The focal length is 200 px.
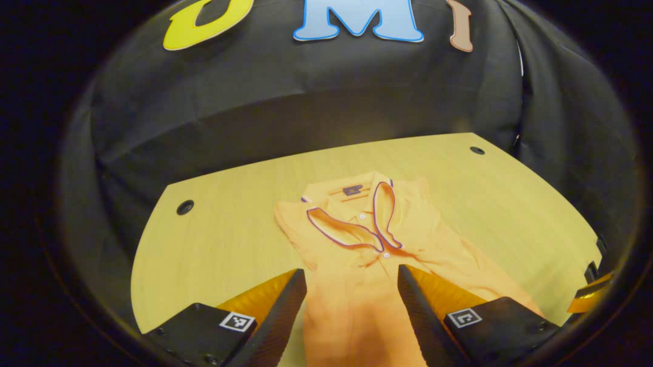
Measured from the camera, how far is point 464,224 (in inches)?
10.95

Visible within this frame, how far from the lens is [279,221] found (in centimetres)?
34.2

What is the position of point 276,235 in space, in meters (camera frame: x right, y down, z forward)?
(-0.089, 0.103, 0.324)

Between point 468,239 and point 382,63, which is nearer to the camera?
point 468,239

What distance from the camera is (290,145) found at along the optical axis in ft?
1.840

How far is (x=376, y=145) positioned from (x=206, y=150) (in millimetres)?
539

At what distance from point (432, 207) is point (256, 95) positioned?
52.7 cm

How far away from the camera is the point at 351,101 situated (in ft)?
1.625

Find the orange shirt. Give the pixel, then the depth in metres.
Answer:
(356, 282), 0.233 metres

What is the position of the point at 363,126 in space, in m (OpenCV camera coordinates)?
(0.106, -0.192, 0.548)

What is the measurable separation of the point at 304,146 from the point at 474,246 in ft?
1.680

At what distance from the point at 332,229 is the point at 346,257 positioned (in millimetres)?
62

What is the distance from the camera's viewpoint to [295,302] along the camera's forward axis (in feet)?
0.349

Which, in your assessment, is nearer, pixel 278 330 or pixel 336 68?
pixel 278 330

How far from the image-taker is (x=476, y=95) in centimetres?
47.9

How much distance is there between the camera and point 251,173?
506 millimetres

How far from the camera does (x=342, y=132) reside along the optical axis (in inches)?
21.80

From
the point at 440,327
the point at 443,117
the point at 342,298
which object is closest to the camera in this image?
the point at 440,327
